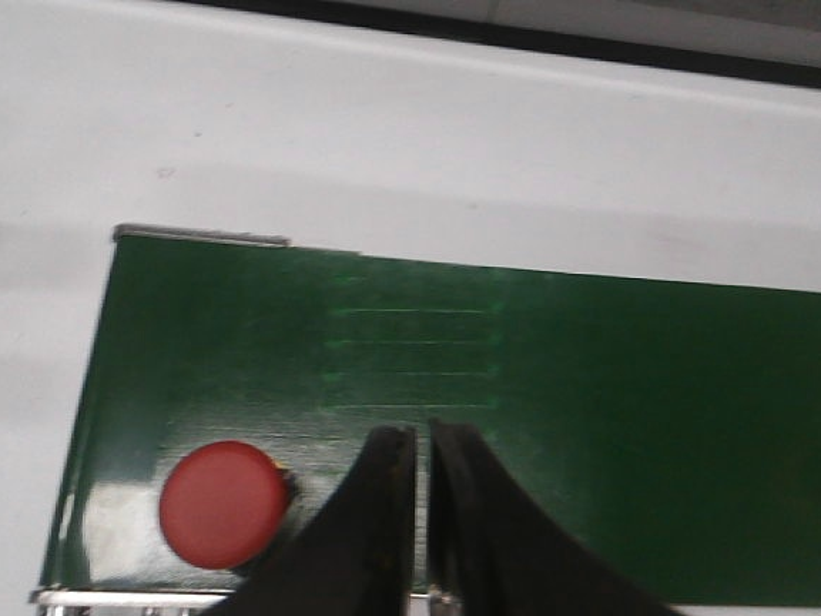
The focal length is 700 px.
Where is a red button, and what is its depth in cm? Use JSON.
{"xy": [224, 499], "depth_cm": 23.6}
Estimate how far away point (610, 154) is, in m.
0.44
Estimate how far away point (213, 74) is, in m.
0.43
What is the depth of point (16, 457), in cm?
34.4
